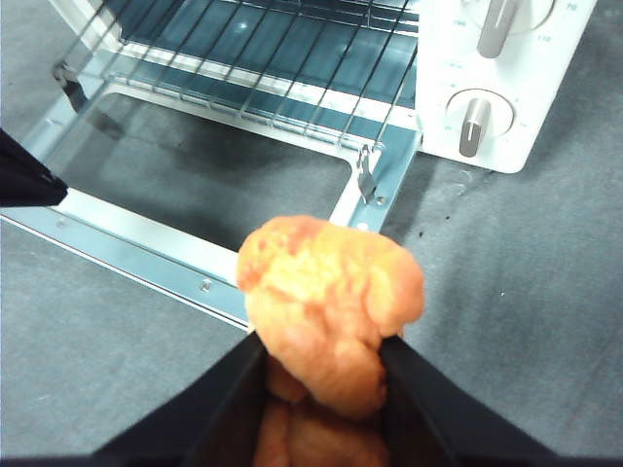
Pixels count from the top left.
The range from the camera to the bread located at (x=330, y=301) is 10.0 centimetres.
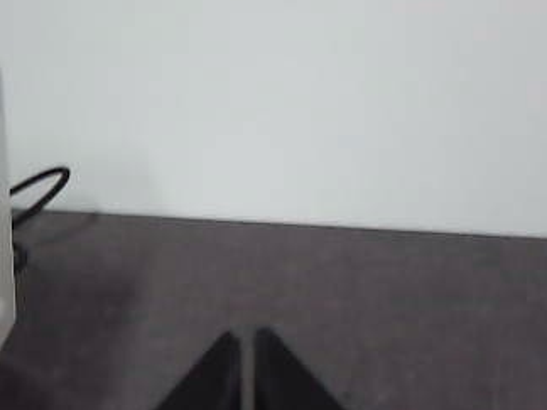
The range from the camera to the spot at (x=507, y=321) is 60.9 centimetres.
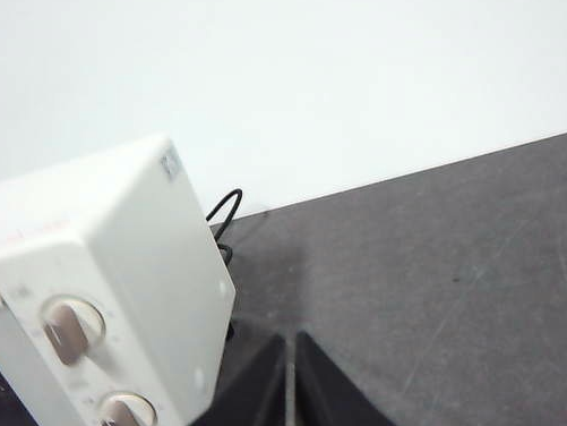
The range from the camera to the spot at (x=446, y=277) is 49.2 centimetres.
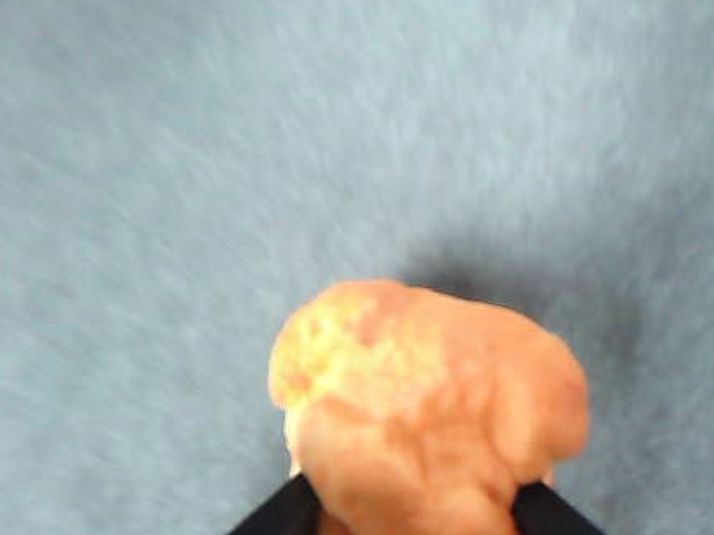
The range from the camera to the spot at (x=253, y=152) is 16.4 centimetres.
